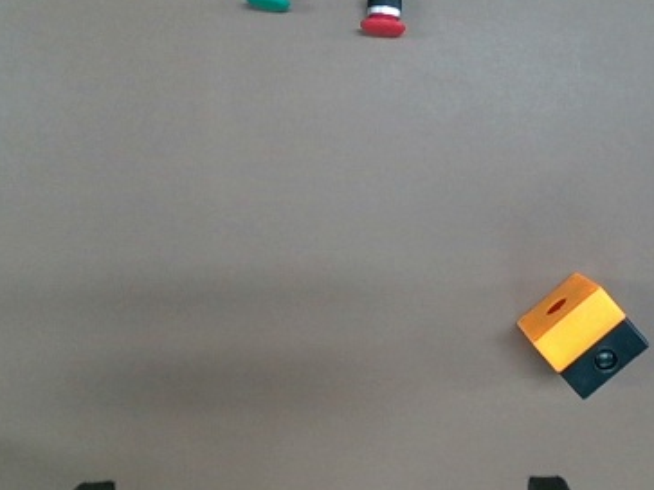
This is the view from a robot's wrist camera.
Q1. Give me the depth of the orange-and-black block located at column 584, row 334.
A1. about 568 mm

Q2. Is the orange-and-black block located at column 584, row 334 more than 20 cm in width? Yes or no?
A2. no

